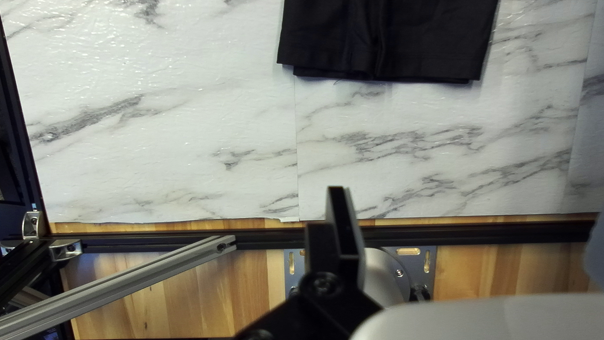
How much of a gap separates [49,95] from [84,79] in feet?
0.149

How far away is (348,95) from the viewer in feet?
1.631

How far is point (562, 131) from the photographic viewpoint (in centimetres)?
51.1

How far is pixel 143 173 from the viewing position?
0.519 m

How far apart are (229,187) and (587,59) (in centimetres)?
40.8

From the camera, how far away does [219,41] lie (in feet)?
1.575

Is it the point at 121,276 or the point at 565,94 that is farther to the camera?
the point at 565,94

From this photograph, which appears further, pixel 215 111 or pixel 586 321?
pixel 215 111

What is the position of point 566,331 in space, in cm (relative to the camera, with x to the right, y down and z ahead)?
(4.3, 2.6, 7.3)

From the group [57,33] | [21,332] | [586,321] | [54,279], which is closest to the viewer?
[586,321]

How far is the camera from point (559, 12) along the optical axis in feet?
1.566

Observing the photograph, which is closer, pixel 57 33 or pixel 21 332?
pixel 21 332

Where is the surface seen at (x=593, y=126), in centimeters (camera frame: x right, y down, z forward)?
(31.9, -4.7, 51.0)

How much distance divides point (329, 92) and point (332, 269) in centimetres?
40.2

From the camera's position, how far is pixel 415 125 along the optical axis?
508mm

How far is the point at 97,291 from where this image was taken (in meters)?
0.426

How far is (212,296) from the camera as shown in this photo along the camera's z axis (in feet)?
1.882

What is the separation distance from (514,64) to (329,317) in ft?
1.551

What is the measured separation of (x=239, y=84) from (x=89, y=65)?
16.3cm

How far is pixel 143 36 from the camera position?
1.566 ft

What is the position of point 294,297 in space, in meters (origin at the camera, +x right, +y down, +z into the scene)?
(-0.002, 0.031, 0.106)

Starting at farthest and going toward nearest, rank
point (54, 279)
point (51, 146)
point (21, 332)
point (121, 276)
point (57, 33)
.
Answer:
1. point (54, 279)
2. point (51, 146)
3. point (57, 33)
4. point (121, 276)
5. point (21, 332)

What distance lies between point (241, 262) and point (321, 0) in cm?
31.7
